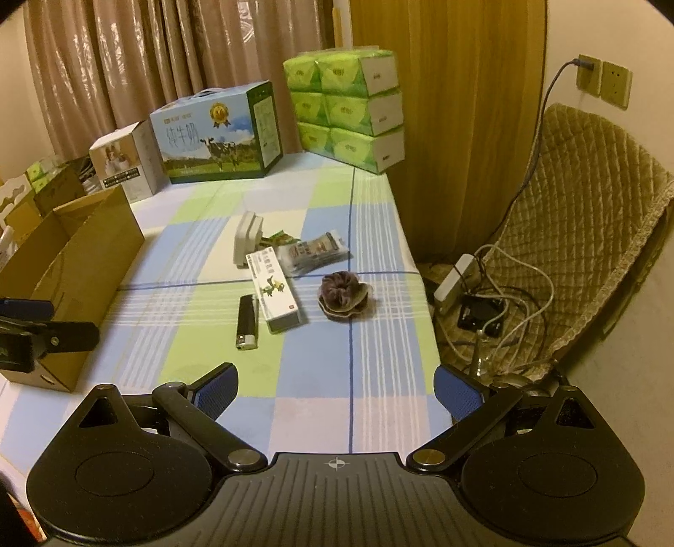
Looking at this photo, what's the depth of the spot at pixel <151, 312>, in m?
about 0.398m
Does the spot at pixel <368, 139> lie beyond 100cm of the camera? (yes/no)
no
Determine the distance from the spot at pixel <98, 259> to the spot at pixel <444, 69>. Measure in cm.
about 80.0cm
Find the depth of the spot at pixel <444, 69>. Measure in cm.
about 57.1cm
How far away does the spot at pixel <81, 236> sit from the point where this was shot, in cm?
about 34.3cm
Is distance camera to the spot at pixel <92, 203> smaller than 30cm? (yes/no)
no
